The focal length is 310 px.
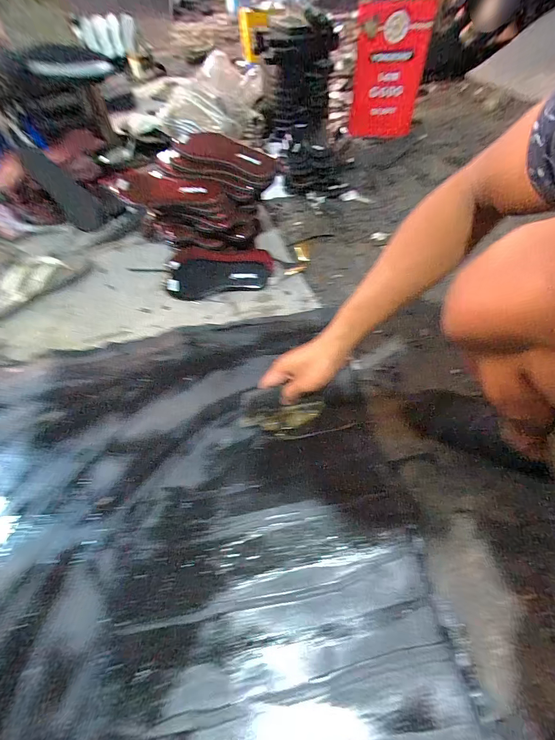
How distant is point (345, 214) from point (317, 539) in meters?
0.856

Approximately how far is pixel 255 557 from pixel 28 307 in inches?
28.72

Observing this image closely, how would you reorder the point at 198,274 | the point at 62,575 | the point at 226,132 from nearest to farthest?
the point at 62,575 → the point at 198,274 → the point at 226,132

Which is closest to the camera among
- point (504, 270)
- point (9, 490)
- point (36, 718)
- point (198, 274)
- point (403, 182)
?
point (504, 270)

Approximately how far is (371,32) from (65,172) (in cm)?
101.5

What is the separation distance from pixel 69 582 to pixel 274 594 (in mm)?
281

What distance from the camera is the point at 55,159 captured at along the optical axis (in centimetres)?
83.9

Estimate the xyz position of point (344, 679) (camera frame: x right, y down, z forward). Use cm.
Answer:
(7.8, 35.8, 35.9)

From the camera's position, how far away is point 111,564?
1.429 feet

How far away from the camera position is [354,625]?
38.9 cm

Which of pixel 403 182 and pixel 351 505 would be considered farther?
pixel 403 182

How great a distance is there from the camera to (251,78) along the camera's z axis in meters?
1.209

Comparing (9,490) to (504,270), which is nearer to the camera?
(504,270)

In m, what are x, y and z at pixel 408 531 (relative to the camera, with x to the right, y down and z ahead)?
(0.186, 0.229, 0.441)

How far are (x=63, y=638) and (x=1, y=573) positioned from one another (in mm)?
134

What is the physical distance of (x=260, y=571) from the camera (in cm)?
42.4

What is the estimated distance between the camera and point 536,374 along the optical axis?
22.7cm

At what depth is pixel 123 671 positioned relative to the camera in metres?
0.368

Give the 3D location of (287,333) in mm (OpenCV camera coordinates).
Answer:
(22, -77, 656)

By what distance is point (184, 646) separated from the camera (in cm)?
38.1

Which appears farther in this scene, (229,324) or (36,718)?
(229,324)

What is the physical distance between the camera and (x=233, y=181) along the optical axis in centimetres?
66.1

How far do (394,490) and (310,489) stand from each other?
132mm
